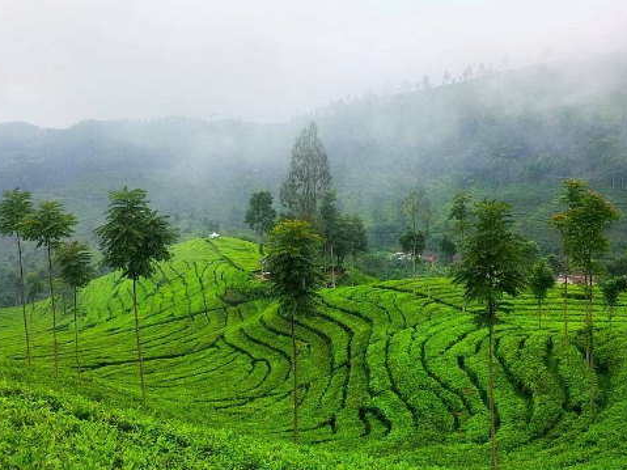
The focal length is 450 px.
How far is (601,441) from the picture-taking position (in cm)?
2541

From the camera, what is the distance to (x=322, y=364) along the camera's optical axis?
48831mm

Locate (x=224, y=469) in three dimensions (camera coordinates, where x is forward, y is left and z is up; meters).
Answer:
(14.45, 2.83, -7.46)

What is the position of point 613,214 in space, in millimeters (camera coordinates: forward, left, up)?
(26884, -17847, 1233)

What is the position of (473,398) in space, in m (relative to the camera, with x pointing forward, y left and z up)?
(33.91, -11.97, -12.27)

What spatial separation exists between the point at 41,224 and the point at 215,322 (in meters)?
38.4

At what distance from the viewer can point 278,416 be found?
38.6 m

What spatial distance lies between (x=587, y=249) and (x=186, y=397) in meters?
37.7

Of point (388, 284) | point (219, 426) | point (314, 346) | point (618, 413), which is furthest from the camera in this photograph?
point (388, 284)

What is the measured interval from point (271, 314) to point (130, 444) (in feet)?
167

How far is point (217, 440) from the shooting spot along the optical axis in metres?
18.2

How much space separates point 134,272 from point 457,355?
1092 inches

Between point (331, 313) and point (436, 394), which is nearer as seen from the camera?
point (436, 394)

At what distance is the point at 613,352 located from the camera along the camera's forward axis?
114 feet

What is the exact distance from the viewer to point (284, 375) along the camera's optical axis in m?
49.5

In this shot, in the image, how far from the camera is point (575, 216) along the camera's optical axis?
27694mm

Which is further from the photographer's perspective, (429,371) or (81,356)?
(81,356)

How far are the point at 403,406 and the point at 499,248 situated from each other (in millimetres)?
17912

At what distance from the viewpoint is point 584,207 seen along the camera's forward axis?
2738 centimetres

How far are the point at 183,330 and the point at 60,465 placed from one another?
63.5 meters

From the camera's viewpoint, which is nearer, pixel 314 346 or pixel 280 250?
pixel 280 250

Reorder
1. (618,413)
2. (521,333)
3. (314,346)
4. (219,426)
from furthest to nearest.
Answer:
(314,346), (521,333), (219,426), (618,413)

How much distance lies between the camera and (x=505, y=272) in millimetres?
23581
